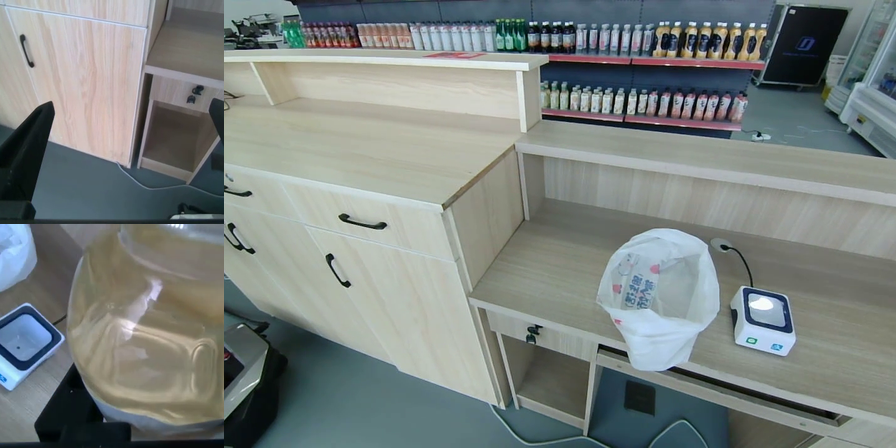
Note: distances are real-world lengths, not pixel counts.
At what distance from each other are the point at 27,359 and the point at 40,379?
7.2cm

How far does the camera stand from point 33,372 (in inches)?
15.99

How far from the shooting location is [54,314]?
0.482 meters

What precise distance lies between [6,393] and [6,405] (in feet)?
0.063

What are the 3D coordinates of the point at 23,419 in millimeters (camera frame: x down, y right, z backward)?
(142, -146, -369)

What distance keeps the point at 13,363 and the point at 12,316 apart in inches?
3.14

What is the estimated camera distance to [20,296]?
18.05 inches

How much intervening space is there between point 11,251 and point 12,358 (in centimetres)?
18.9

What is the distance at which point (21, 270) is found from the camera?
0.413 m

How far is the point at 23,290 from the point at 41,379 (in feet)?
0.646

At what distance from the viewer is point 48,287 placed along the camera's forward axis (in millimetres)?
505

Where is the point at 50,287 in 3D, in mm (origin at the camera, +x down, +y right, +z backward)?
(-114, -143, -507)

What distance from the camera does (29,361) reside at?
35.2cm

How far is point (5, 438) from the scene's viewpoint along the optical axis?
345 millimetres

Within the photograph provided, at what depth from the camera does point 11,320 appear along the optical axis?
0.364 metres

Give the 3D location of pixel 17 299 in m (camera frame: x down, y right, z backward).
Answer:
(-0.077, -0.192, -0.453)

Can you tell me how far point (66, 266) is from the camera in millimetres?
562
